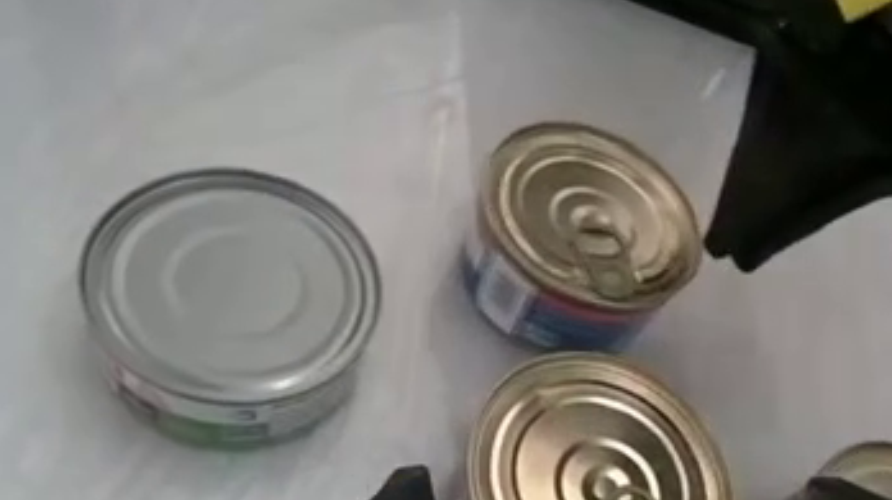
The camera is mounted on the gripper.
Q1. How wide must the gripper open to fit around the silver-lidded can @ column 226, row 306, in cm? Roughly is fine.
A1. I'd put it at 8 cm.

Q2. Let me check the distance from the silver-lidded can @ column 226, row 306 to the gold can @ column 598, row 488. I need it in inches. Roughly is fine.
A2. Best guess: 5 in.

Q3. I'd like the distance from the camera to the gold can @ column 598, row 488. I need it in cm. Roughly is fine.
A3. Roughly 25 cm.

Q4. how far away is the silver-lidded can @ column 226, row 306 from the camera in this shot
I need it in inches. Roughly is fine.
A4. Somewhere near 10 in.

